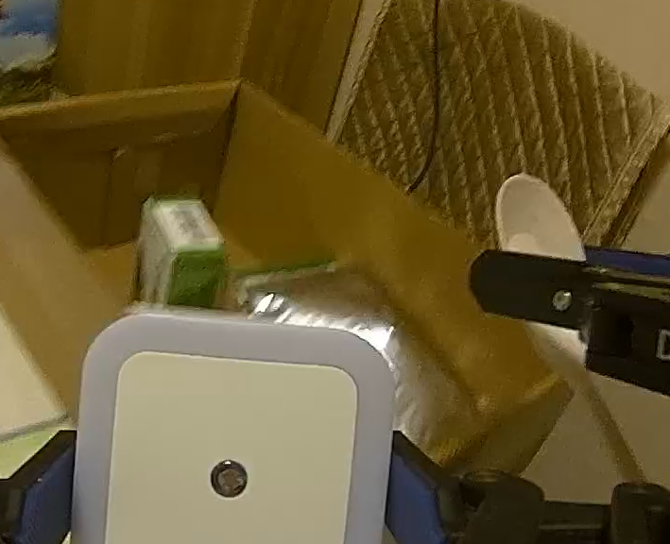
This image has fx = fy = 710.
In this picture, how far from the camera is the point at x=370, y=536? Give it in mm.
131
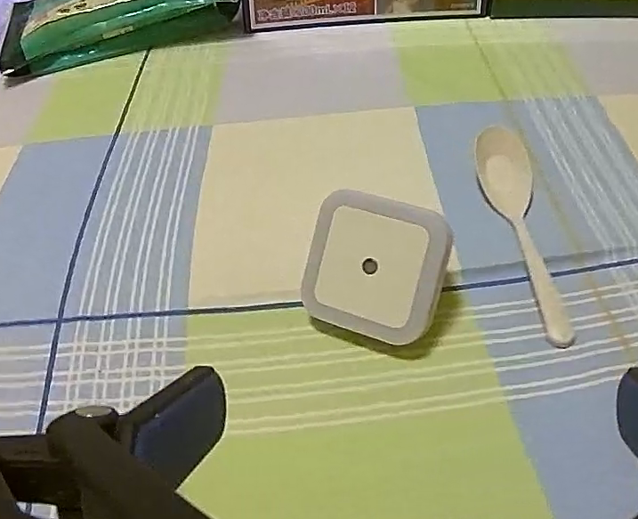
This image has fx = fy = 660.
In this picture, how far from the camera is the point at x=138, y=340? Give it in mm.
330
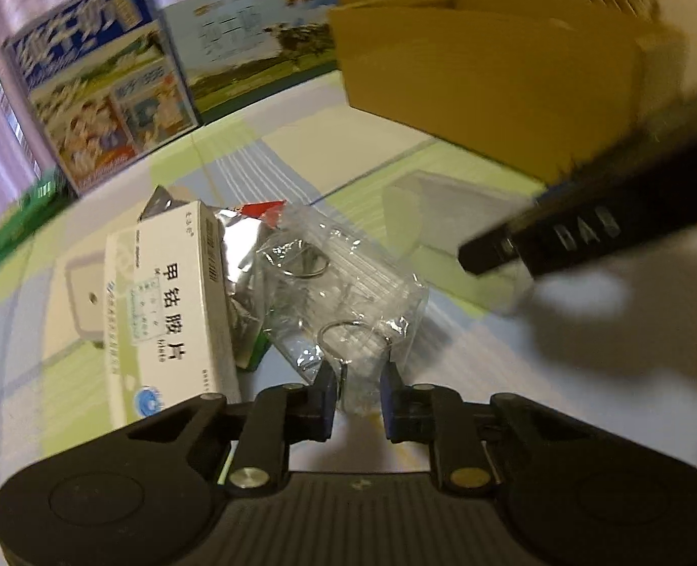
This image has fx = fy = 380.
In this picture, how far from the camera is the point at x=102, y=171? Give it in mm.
455
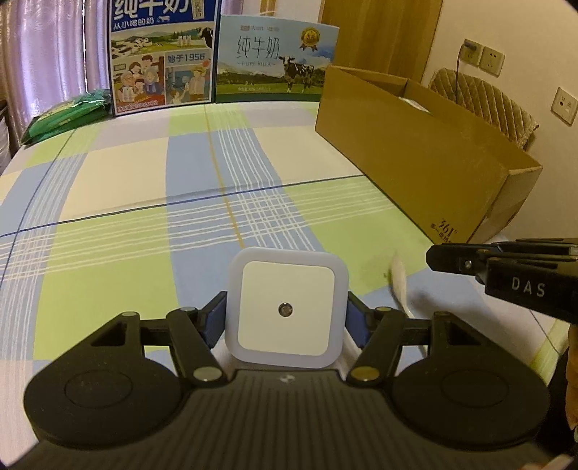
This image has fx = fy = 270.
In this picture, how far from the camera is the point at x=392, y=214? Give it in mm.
330
